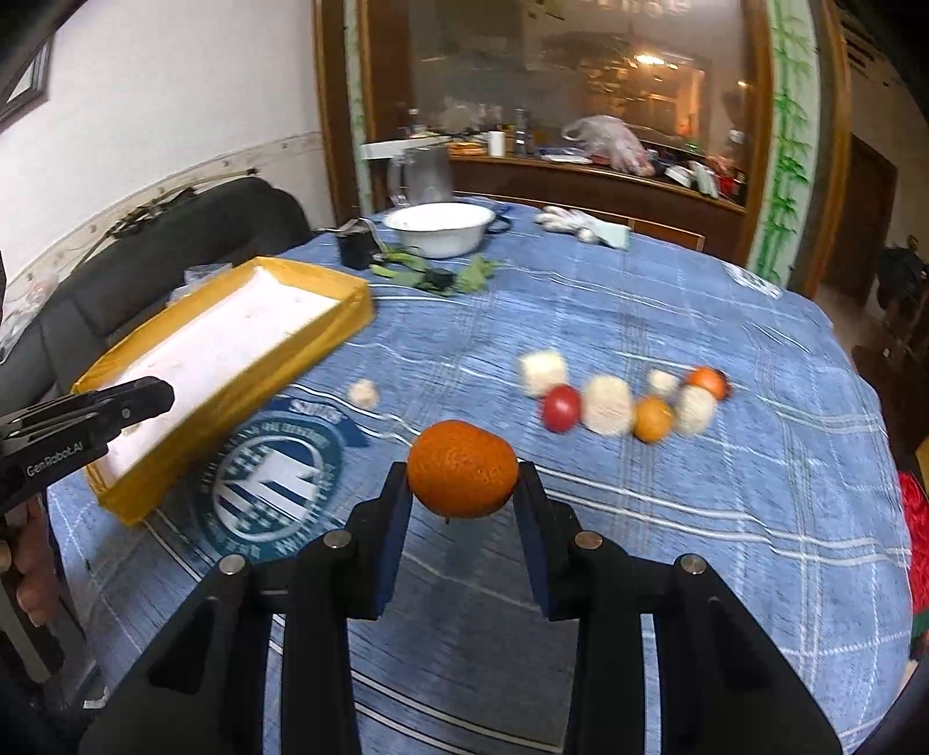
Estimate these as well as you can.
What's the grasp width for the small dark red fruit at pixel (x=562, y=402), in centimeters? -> 2.7cm, roughly.
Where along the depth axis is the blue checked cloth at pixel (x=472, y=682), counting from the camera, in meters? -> Roughly 0.123m from the viewpoint.
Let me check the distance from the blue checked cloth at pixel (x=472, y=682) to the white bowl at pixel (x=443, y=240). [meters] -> The distance is about 0.449m.
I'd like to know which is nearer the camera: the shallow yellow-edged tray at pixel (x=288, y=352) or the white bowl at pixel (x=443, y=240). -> The shallow yellow-edged tray sits closer.
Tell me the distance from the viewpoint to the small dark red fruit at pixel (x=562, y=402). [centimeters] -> Somewhere near 23.0cm.
